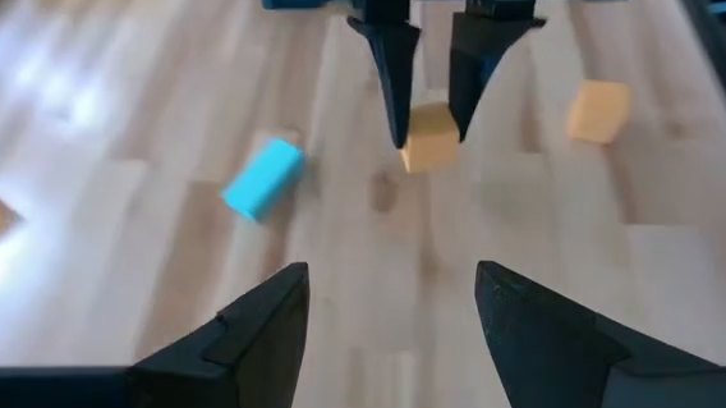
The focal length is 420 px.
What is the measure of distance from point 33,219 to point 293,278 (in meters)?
0.322

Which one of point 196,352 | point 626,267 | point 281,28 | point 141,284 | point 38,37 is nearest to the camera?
point 196,352

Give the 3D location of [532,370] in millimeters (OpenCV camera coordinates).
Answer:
(33, 32, 79)

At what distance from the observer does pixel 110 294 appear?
276mm

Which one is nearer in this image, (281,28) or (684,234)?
(684,234)

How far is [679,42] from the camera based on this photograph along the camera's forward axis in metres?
0.341

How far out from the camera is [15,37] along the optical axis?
430 millimetres

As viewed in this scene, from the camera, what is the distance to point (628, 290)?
0.807 ft

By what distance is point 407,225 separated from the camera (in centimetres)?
28.2

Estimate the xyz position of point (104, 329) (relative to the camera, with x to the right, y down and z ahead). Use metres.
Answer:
(-0.168, 0.081, 0.264)

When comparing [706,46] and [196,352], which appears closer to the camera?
[196,352]

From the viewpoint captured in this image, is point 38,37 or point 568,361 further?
point 38,37

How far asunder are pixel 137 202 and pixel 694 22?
1.570ft

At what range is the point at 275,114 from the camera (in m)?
0.344

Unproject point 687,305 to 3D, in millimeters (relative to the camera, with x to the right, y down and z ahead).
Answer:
(189, 59, 239)

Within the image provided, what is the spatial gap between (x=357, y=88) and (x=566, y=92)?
167 mm

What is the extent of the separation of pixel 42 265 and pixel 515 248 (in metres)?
0.330

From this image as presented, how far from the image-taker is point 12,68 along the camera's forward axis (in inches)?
16.00

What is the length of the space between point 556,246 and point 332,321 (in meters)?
0.150

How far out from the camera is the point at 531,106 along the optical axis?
0.323 metres

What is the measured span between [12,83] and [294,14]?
0.279 m

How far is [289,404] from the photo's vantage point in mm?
87

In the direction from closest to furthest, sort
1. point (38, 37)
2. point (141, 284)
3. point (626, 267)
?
point (626, 267)
point (141, 284)
point (38, 37)
